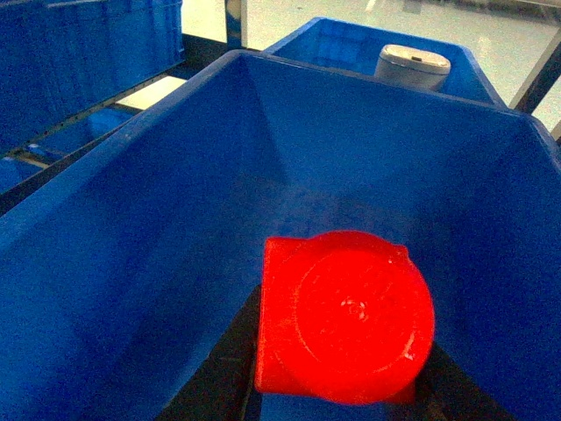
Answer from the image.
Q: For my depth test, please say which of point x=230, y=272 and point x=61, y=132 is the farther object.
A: Point x=61, y=132
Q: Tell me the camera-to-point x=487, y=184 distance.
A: About 42.1 centimetres
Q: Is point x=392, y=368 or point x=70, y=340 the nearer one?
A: Point x=392, y=368
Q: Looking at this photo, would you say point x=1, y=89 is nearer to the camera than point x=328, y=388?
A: No
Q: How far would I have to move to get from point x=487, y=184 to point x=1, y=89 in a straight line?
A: About 62.9 centimetres
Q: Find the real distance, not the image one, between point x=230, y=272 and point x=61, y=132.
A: About 48.7 centimetres
